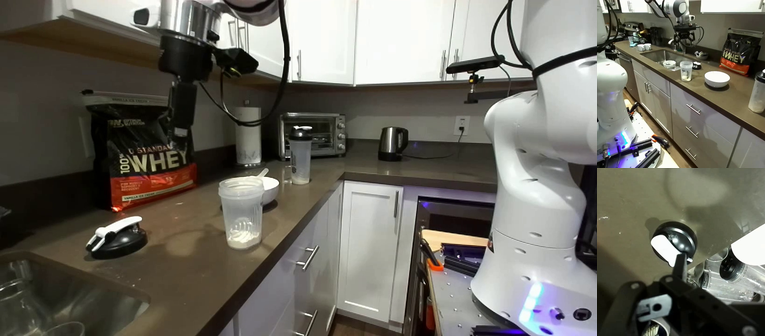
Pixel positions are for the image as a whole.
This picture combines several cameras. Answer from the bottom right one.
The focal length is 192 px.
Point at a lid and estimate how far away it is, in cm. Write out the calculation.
Position in the image: (677, 237)
Endpoints: (656, 229), (692, 257)
Span in pixels = sqrt((692 - 656)^2 + (257 - 229)^2) = 46 px
Actual span: about 9.4 cm
Depth = focal length * actual span / span in pixels = 192 * 9.4 / 46 = 39.2 cm
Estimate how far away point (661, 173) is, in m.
0.344
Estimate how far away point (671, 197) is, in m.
0.365
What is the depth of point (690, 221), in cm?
38.7
